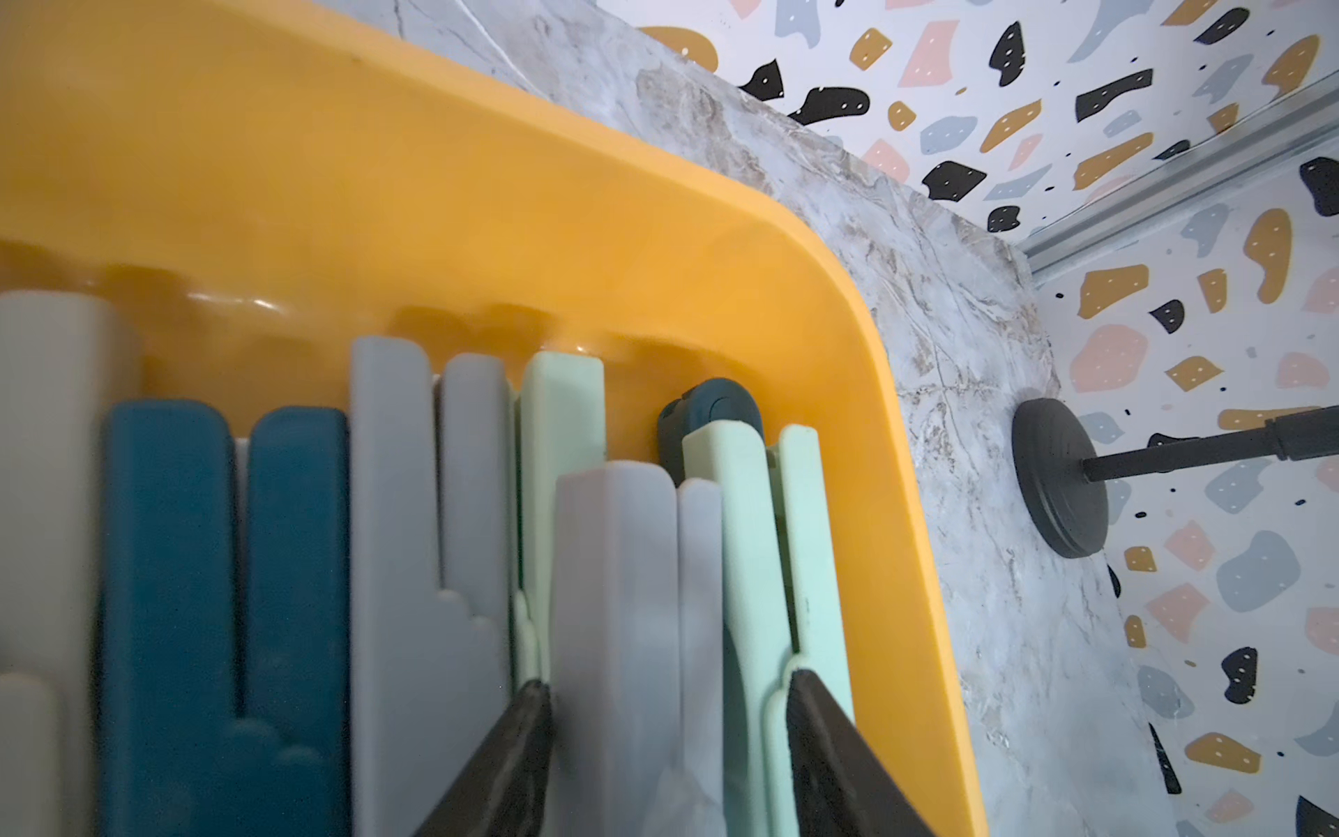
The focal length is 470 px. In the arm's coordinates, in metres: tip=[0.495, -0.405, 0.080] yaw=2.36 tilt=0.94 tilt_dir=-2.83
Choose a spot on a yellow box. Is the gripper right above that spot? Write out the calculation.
Yellow box: at (262, 176)
Where the gripper would land: (562, 671)
Offset right in the image ≈ -0.084 m
Offset up in the image ≈ 0.090 m
Image right, in the arm's axes = (cos(yaw), sin(yaw)) = (cos(2.36), sin(2.36)) = (-0.710, 0.704)
Image up, in the arm's axes = (-sin(yaw), cos(yaw)) = (-0.704, -0.710)
Move = offset right × image right + offset up × image up = -0.084 × (-0.710, 0.704) + 0.090 × (-0.704, -0.710) = (-0.004, -0.123) m
Goal = tip + move = (0.495, -0.405) + (-0.004, -0.123) = (0.491, -0.528) m
Length of the move = √((-0.004)² + (-0.123)²) = 0.123 m
Lined up (within 0.02 m)? 0.123 ≥ 0.02, so no
